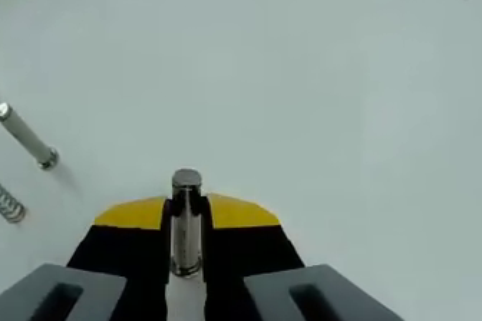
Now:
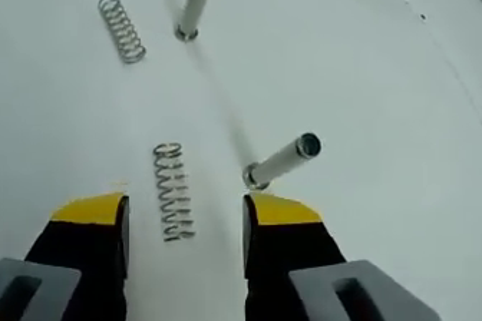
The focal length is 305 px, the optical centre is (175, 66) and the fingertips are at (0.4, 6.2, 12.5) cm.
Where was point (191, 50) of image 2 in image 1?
[57, 175]
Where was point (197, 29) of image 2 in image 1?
[54, 151]
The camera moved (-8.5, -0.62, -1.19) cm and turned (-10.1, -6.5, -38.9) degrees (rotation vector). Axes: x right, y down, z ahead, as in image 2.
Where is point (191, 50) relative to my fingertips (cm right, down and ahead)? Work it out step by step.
Match in image 1: (57, 175)
Lens distortion: too large to triangulate
Depth by eye ≈ 20.6 cm
Right of the camera = (x - centre x) × depth / focal length = (191 - 175) × 20.6 / 305 = 1.1 cm
Down from the camera = (y - centre y) × depth / focal length = (50 - 66) × 20.6 / 305 = -1.1 cm
Offset = (right, down, depth) - fingertips = (1.1, -1.1, 20.6) - (0.4, 6.2, 12.5) = (0.7, -7.3, 8.1) cm
Between the fingers? no
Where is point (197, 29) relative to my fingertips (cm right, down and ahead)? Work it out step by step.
Match in image 1: (54, 151)
Lens distortion: too large to triangulate
Depth by eye ≈ 21.9 cm
Right of the camera = (x - centre x) × depth / focal length = (197 - 175) × 21.9 / 305 = 1.6 cm
Down from the camera = (y - centre y) × depth / focal length = (29 - 66) × 21.9 / 305 = -2.7 cm
Offset = (right, down, depth) - fingertips = (1.6, -2.7, 21.9) - (0.4, 6.2, 12.5) = (1.2, -8.9, 9.4) cm
Between the fingers? no
